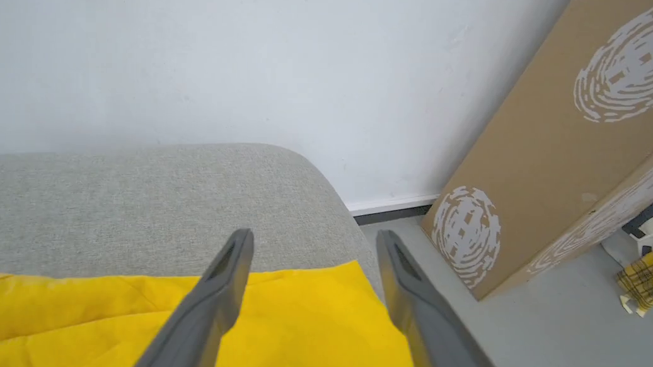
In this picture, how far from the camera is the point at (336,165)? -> Estimated at 634 mm.
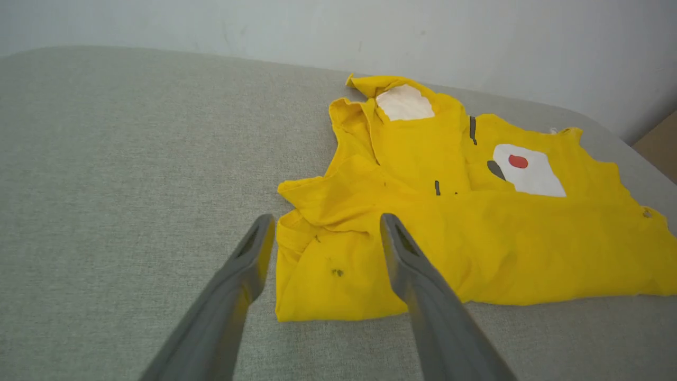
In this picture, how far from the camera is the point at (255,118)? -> Estimated at 275 mm.
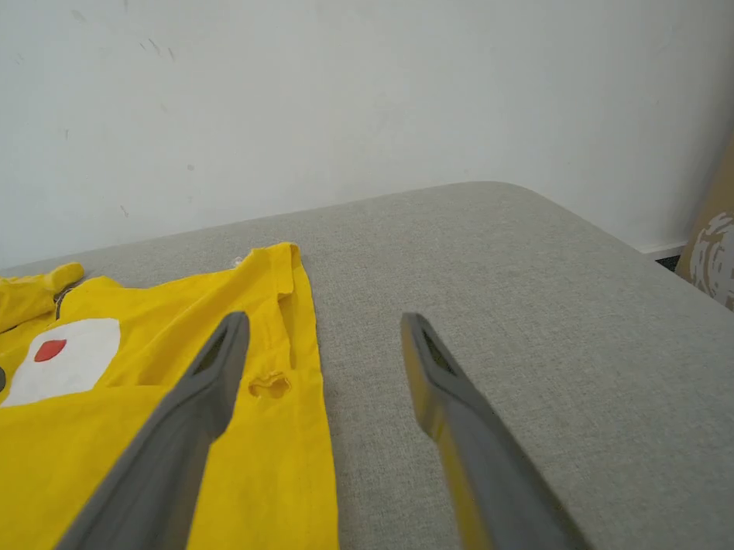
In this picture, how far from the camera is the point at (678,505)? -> Estimated at 180 mm.
